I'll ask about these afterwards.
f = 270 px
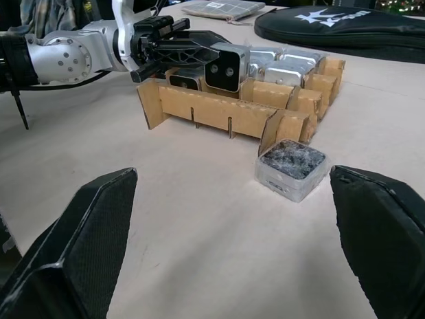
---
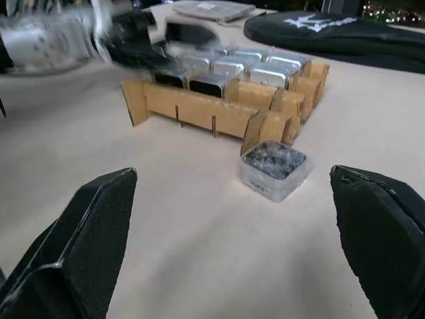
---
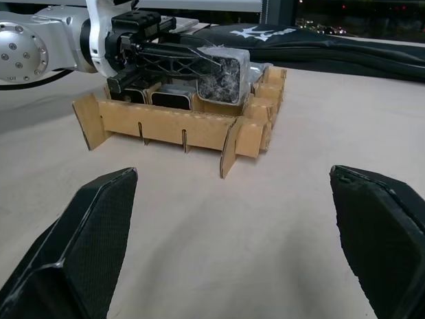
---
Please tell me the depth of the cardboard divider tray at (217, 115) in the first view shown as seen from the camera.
About 27.4 centimetres.
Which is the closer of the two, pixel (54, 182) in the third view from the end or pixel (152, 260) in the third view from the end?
It looks like pixel (152, 260) in the third view from the end is nearer.
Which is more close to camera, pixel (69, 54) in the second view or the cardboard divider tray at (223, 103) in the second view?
Closer: the cardboard divider tray at (223, 103) in the second view
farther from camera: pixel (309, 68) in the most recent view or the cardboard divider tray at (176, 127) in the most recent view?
Pixel (309, 68) in the most recent view, by depth.
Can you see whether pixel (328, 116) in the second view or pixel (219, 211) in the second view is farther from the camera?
Pixel (328, 116) in the second view lies farther out.
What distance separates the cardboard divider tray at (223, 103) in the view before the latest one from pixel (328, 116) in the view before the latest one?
Straight line: 13.1 centimetres.
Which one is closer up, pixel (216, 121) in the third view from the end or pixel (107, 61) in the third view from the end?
Pixel (216, 121) in the third view from the end sits closer.
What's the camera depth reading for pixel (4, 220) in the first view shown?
21.7 centimetres or so.
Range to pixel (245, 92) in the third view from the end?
27.4 centimetres, roughly.
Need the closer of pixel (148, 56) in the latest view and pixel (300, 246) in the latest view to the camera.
Pretty sure it's pixel (300, 246) in the latest view.
